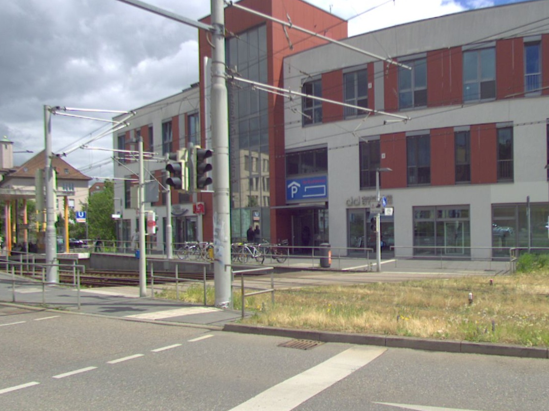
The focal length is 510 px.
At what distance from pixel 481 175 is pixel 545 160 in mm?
2976

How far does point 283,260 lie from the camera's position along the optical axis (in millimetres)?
28179

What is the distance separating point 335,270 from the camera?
2154 centimetres

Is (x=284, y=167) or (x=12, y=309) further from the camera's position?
(x=284, y=167)

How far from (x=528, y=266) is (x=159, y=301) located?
41.3 ft

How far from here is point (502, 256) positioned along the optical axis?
78.7 ft

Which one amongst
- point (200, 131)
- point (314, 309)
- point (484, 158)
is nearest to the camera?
point (314, 309)

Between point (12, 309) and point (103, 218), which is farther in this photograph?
point (103, 218)

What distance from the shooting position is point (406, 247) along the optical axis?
2632 cm

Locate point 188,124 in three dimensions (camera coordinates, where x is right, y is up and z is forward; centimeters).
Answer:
(-657, 607, 4034)

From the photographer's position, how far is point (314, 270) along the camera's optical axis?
858 inches

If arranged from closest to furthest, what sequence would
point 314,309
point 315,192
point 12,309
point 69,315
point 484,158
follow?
point 314,309, point 69,315, point 12,309, point 484,158, point 315,192

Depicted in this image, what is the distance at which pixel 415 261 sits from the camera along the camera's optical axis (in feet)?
80.9

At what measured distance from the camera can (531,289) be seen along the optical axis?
1258 cm

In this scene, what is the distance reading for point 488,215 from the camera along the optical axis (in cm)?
2421

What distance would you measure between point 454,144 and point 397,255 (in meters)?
6.39

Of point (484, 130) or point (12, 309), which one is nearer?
point (12, 309)

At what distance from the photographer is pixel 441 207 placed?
2553 centimetres

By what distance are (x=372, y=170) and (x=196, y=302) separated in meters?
18.0

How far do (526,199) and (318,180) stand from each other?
1168 centimetres

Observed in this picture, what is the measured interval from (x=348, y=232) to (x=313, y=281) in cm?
1209

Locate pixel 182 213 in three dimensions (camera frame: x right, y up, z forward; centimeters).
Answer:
(-708, -64, 4058)

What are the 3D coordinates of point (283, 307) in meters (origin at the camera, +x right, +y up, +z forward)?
(0.18, -1.96, 9.86)
